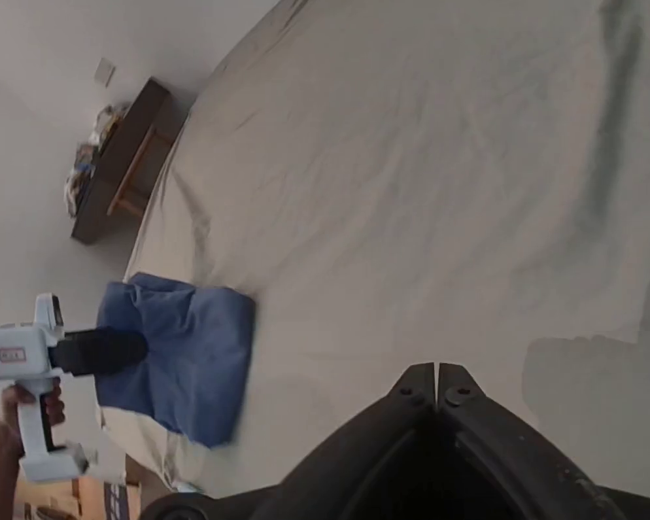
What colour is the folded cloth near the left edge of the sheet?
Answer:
Blue
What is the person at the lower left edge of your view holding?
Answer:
It is a mostly white handheld device with a grip and a black front end.
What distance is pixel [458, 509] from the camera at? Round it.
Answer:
7 cm
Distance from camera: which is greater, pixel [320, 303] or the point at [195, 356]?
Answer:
the point at [195, 356]
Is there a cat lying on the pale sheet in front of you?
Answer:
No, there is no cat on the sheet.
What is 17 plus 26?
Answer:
43
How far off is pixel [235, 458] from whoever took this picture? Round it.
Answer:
34 cm
